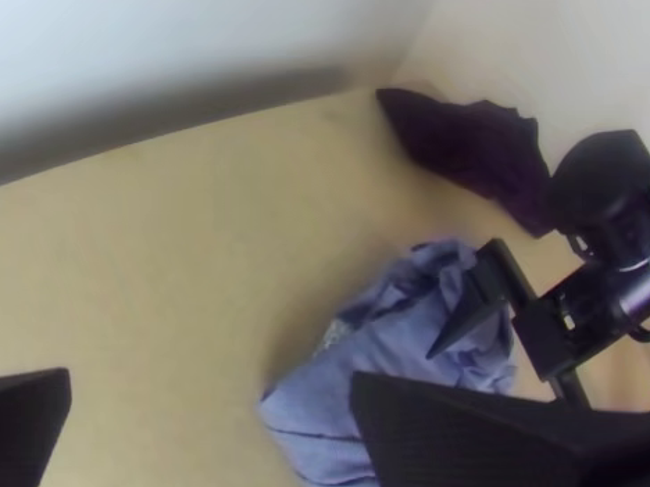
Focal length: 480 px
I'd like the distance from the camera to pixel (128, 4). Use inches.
20.8 in.
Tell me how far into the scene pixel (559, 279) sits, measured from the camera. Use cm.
69.2 cm.
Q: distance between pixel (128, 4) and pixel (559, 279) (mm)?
731 mm.
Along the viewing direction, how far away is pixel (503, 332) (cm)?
42.2 cm.
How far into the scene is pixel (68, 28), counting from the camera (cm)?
48.9 cm.
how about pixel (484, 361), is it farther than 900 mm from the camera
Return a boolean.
False
